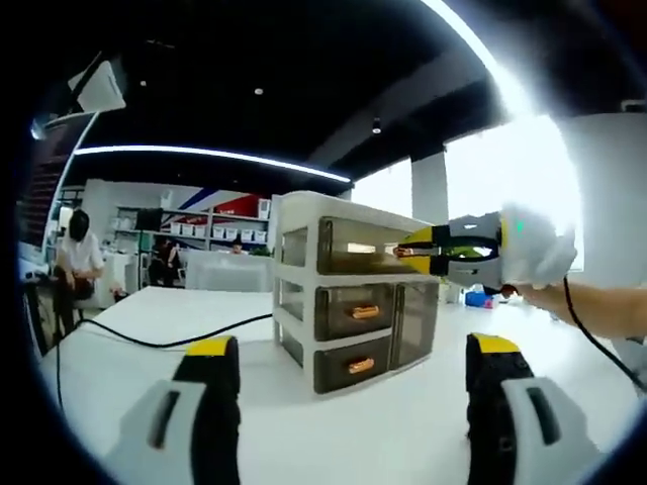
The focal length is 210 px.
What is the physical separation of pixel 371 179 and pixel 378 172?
24.5cm

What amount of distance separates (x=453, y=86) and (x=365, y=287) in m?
2.452

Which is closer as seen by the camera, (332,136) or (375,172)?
(332,136)

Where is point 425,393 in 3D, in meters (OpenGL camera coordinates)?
(0.100, -0.181, -0.210)

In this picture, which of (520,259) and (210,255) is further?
(210,255)

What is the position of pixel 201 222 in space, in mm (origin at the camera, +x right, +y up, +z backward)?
(-3346, 633, -4099)

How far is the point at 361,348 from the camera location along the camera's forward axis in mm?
236

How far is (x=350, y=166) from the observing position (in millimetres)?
3916

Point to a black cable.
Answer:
(155, 346)

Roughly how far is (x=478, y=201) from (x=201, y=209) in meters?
5.388

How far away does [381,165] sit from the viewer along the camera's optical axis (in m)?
3.613

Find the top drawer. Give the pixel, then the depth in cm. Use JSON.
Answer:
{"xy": [349, 243], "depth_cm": 23.1}

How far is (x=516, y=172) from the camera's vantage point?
1.666 m

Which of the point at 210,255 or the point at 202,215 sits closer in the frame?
the point at 210,255

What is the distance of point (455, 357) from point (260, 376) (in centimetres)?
32.2

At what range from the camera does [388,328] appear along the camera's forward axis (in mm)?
261

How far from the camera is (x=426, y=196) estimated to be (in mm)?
2813

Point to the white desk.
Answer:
[111,369]

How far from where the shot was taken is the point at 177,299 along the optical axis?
1.698ft

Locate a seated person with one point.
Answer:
(76,258)

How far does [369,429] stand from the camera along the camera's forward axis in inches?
5.90
